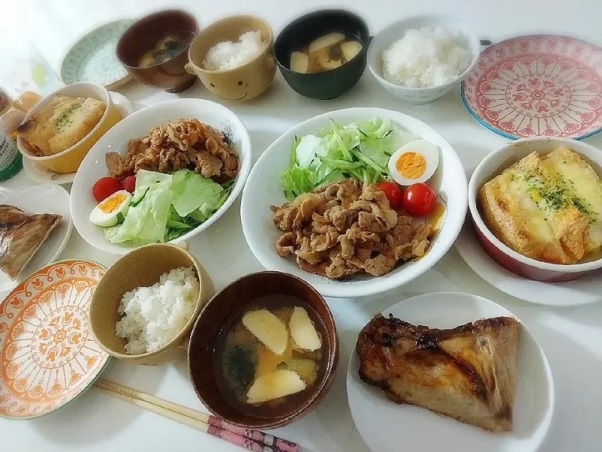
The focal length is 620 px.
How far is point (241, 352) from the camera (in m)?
0.513
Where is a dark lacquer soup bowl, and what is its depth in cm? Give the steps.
Location: (232, 316)
Edges: (224, 418), (291, 275)
Size in the image = sqrt((291 - 224)**2 + (418 - 275)**2) = 158 px
Real size ~ 12.7 cm
Depth = focal length * real size / size in the image = 620 * 12.7 / 158 = 49.8 cm
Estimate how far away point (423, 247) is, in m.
0.539
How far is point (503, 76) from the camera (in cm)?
67.3
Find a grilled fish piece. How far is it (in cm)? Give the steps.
Location: (444, 366)
Edges: (357, 348), (515, 382)
Size in the image = sqrt((515 - 357)**2 + (382 - 348)**2) = 162 px
Real size ~ 12.5 cm
Depth = focal length * real size / size in the image = 620 * 12.5 / 162 = 47.8 cm
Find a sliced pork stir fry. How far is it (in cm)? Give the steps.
Location: (347, 231)
Edges: (274, 223), (428, 240)
Size in the image = sqrt((428 - 274)**2 + (240 - 223)**2) = 155 px
Real size ~ 14.2 cm
Depth = focal length * real size / size in the image = 620 * 14.2 / 155 = 56.8 cm
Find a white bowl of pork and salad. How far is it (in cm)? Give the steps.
Location: (355, 202)
Edges: (242, 219), (464, 183)
Size in the image = sqrt((464 - 242)**2 + (219 - 183)**2) = 225 px
Real size ~ 21.5 cm
Depth = focal length * real size / size in the image = 620 * 21.5 / 225 = 59.2 cm
